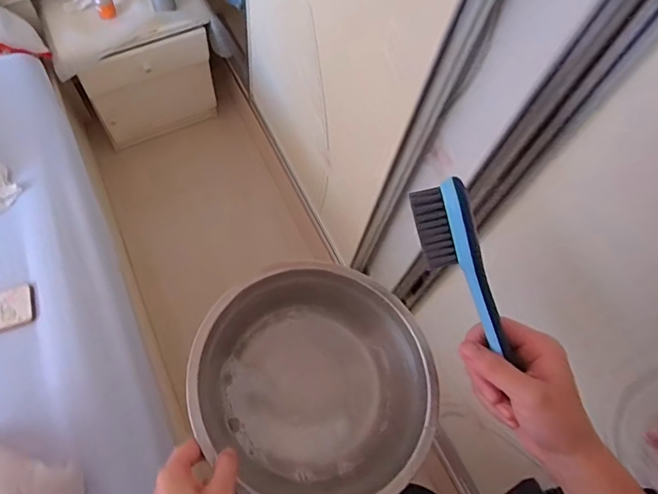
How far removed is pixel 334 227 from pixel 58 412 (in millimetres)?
788

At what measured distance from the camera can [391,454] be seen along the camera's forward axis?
460 mm

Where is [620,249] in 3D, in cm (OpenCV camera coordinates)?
(29.1, 0.2, 52.5)

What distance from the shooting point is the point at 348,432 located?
47.9cm

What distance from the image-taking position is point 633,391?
581 millimetres

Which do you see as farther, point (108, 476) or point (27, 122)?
point (27, 122)

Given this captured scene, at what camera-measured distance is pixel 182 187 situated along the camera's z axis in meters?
1.695

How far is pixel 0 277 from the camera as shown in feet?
2.813

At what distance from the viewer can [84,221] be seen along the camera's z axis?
91.8 cm

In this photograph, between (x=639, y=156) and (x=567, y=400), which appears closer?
(x=567, y=400)

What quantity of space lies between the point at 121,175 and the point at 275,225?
60.2 centimetres

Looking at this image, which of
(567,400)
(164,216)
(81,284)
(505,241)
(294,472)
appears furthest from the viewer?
(164,216)

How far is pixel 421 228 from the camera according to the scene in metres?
0.346

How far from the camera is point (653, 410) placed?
0.568 meters

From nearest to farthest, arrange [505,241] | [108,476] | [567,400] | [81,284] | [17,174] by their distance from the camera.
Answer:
[567,400] < [505,241] < [108,476] < [81,284] < [17,174]

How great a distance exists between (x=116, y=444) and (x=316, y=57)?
818 mm

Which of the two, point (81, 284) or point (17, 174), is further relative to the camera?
point (17, 174)

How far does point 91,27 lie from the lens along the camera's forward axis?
1281 millimetres

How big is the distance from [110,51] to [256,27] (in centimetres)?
44.7

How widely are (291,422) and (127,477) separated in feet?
1.447

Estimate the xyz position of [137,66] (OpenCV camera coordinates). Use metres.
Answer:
(-0.587, -0.552, 1.340)

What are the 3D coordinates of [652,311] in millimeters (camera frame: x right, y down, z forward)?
(317, 64, 523)

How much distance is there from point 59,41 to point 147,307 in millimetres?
854
